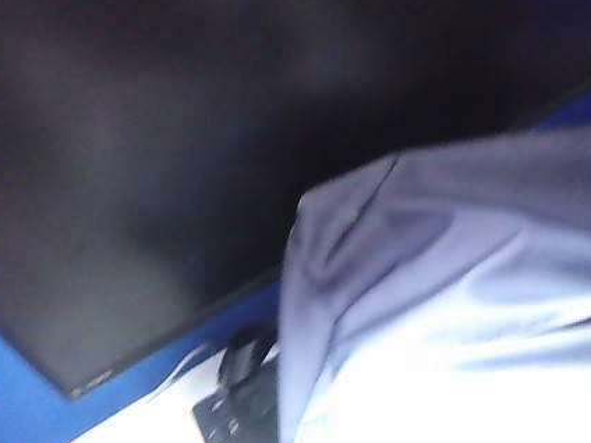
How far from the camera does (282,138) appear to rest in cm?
47.3

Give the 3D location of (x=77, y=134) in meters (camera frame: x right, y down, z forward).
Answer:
(-0.136, -0.054, 0.419)

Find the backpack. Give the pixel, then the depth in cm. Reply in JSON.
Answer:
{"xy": [480, 415], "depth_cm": 33.6}

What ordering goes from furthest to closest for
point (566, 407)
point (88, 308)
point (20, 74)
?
point (88, 308) → point (20, 74) → point (566, 407)

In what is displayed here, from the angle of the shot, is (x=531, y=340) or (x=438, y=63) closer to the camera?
(x=531, y=340)

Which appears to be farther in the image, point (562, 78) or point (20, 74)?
point (562, 78)

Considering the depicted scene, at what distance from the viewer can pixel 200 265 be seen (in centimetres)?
49.6

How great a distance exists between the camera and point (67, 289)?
465 mm

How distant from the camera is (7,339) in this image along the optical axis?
1.530 ft

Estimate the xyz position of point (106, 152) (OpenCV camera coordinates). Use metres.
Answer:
(-0.122, -0.044, 0.430)

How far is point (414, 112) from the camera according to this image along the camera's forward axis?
1.656 ft

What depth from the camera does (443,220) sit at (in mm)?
419

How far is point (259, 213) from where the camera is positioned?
0.496 meters

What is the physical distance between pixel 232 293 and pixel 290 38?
0.676 ft

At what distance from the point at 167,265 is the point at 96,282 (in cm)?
5.1

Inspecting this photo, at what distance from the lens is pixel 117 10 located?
0.395 metres

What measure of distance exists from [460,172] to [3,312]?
1.101 feet
